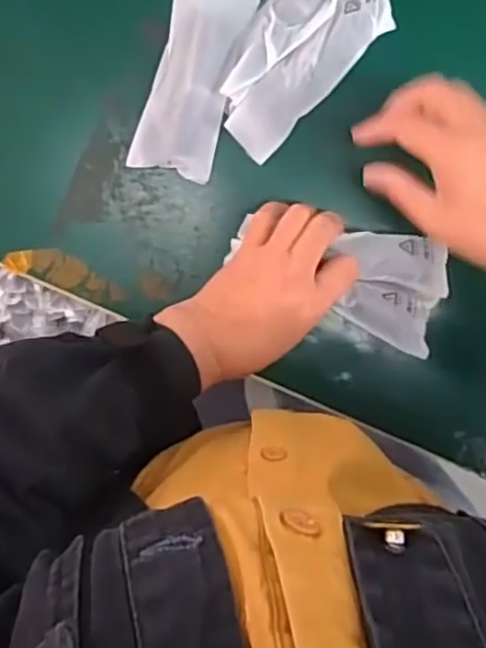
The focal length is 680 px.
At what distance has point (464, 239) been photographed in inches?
16.56

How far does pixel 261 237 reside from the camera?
0.47 metres

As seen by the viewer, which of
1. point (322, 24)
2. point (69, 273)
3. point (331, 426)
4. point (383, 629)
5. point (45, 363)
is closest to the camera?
point (383, 629)

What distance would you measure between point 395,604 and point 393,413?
0.33 m

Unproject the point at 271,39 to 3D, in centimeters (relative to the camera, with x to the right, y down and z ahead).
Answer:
(2.1, -20.2, 46.2)

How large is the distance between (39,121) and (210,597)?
0.47 metres

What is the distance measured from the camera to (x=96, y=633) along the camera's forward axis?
0.665 ft

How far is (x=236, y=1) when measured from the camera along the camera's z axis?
18.44 inches

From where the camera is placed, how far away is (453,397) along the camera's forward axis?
0.53m

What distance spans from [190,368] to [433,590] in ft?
0.74

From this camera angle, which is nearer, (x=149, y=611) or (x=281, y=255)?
(x=149, y=611)

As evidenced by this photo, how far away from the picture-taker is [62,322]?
824 millimetres

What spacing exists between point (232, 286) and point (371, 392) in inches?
5.86

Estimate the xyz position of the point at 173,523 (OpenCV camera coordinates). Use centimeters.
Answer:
(-2.5, 6.7, 24.8)

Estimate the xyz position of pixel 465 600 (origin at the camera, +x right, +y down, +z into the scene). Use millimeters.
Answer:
(64, 79, 226)

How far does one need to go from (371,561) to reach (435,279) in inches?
11.73

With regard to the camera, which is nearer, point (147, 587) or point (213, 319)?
point (147, 587)

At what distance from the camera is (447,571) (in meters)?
0.24

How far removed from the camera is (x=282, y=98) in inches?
18.66

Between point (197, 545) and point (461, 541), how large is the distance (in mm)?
90

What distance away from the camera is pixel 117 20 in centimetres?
56.8

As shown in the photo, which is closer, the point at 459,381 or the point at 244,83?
the point at 244,83

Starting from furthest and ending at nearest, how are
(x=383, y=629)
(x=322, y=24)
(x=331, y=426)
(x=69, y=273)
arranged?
1. (x=69, y=273)
2. (x=322, y=24)
3. (x=331, y=426)
4. (x=383, y=629)
